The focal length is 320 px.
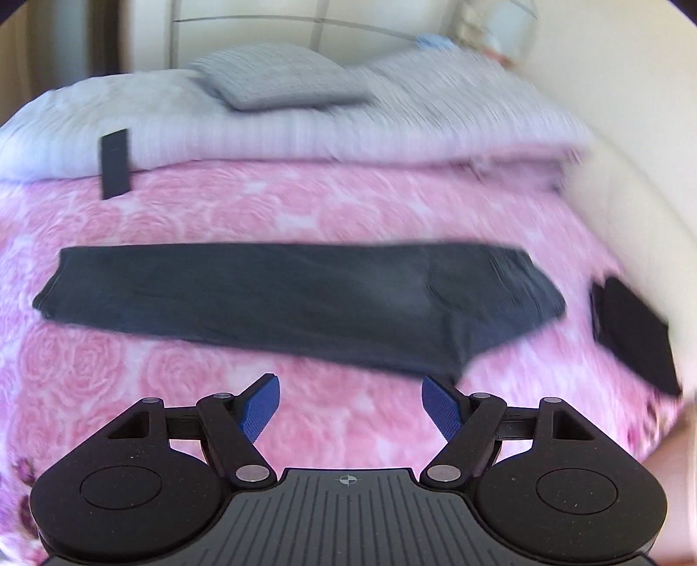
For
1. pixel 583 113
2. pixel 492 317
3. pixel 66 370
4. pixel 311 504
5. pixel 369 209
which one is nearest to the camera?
pixel 311 504

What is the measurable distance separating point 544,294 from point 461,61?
91.7 cm

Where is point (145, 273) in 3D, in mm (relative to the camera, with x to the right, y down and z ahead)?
(-279, -37, 407)

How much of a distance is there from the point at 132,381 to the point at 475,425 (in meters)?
0.369

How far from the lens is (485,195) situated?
2.490ft

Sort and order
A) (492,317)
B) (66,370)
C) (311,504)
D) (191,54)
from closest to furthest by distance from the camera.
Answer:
(311,504), (66,370), (492,317), (191,54)

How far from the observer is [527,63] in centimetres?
104.7

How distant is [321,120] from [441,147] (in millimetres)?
309

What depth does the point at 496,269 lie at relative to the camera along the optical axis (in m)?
0.513

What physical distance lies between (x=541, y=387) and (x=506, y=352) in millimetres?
82

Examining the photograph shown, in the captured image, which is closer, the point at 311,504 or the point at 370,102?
the point at 311,504

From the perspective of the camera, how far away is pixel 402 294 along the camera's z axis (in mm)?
461

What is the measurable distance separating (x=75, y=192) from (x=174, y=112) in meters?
0.278

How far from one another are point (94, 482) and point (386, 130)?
2.580 ft

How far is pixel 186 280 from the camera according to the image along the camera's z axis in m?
0.415

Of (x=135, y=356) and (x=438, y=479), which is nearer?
(x=438, y=479)

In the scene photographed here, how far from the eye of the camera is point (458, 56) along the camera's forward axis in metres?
0.877

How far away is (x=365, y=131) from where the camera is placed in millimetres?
667

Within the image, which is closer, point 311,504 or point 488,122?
point 311,504

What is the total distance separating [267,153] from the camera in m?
0.633

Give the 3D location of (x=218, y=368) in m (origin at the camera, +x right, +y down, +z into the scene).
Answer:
(-0.138, 0.080, 0.350)

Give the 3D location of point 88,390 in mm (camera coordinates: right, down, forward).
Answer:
(-298, 108, 287)

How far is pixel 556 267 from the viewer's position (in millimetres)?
622
